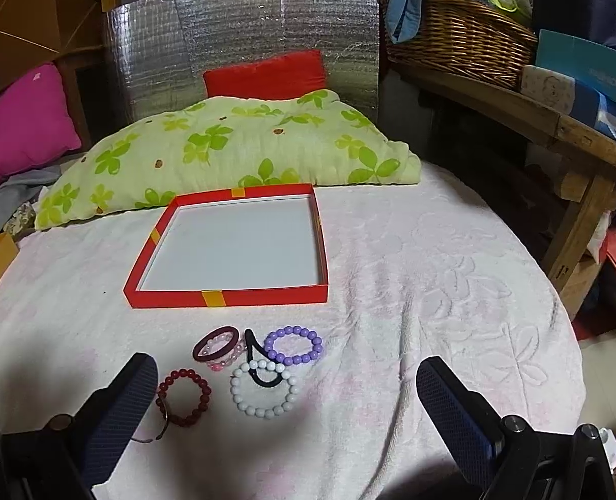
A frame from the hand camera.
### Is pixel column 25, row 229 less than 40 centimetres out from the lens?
nope

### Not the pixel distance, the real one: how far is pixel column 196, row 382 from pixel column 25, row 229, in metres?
Looks like 0.668 metres.

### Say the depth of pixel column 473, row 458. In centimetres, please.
Pixel column 473, row 458 sits about 6.4 centimetres away.

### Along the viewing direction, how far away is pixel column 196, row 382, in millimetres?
Its depth is about 291 millimetres.

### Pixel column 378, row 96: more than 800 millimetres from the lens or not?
yep

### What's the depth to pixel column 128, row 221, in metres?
It's 0.557 metres away.

